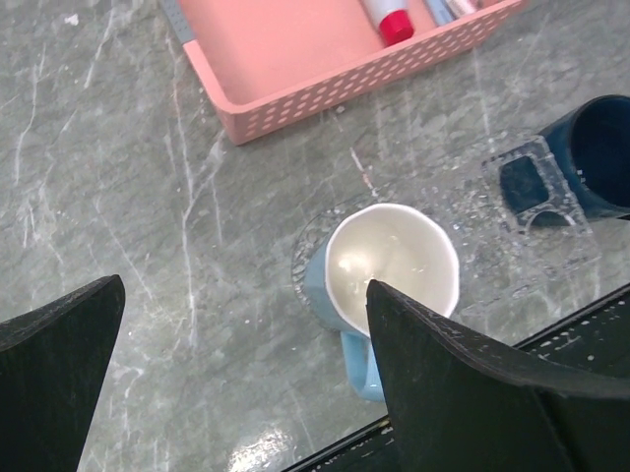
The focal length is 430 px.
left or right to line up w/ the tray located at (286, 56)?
Hmm, right.
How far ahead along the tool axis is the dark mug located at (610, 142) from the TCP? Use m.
It's 0.201 m.
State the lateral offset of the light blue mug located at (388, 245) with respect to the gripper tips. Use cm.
Probably 9.7 cm right.
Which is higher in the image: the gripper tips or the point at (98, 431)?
The gripper tips are higher in the image.
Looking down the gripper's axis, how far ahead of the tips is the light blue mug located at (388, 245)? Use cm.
11.1 cm more.
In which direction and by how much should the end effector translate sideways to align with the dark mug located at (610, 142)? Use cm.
Should be 29.1 cm right.
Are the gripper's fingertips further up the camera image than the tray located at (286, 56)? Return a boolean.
False.
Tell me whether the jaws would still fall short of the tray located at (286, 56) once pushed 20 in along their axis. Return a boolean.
False
